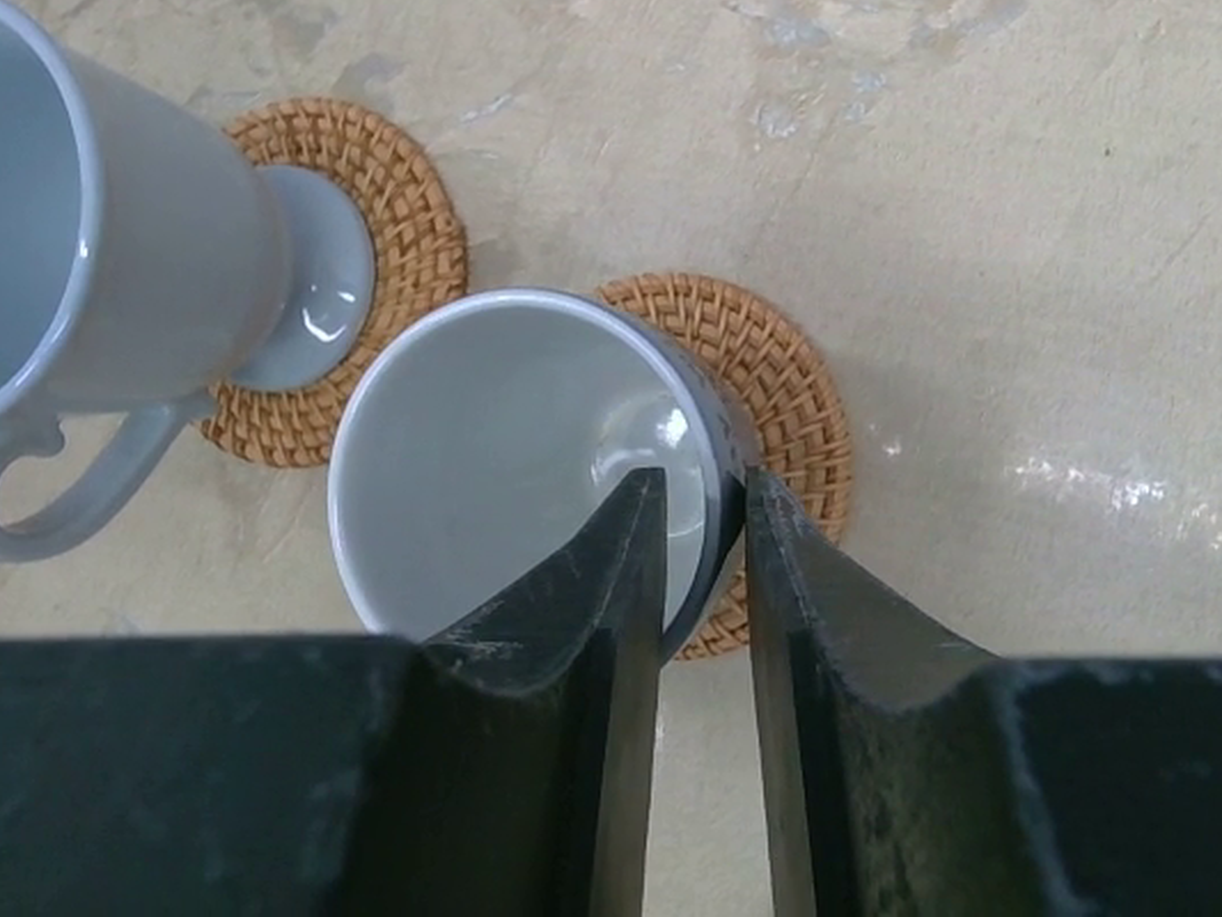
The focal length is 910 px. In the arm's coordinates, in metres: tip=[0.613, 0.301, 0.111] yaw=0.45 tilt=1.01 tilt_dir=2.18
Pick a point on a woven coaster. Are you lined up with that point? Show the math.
Woven coaster: pixel (335, 138)
Where the gripper would land if lowered straight down: (704, 489)
Offset right in the picture ≈ -0.128 m
Offset up in the picture ≈ 0.098 m
Picture right, in the arm's axes = (cos(yaw), sin(yaw)) = (cos(0.45), sin(0.45)) = (0.900, 0.435)
Picture up, in the arm's axes = (-sin(yaw), cos(yaw)) = (-0.435, 0.900)
Move = offset right × picture right + offset up × picture up = -0.128 × (0.900, 0.435) + 0.098 × (-0.435, 0.900) = (-0.158, 0.033) m
Goal = tip + move = (0.613, 0.301) + (-0.158, 0.033) = (0.455, 0.334) m
Distance to move = √((-0.158)² + 0.033²) = 0.161 m
Lined up (within 0.02 m)? 0.161 ≥ 0.02, so no
